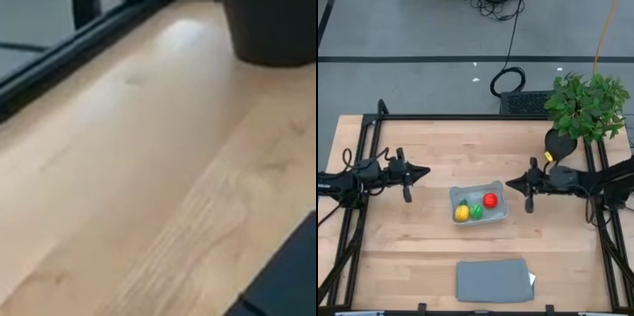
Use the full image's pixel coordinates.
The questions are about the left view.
(1) Compare the depth of the point at (16, 221) and the point at (155, 3). Which is farther?
Solution: the point at (155, 3)
(2) Distance of the point at (3, 227) from the lens?
Solution: roughly 15.7 inches
(3) How far into the scene is the point at (132, 16), counting from the camera?
Solution: roughly 26.5 inches
(4) How far away from the viewer does the point at (22, 240) sit?
Solution: roughly 15.2 inches
(5) Give the depth of the point at (251, 53) relative to the camera.
Solution: roughly 22.3 inches
(6) Compute the norm of the vector from the point at (16, 221) to the point at (155, 3).
Solution: roughly 14.3 inches
(7) Is the point at (1, 92) in excess of 26 inches from the lens?
Solution: no
(8) What distance separates the point at (251, 53) from the point at (22, 240)?
Solution: roughly 10.4 inches
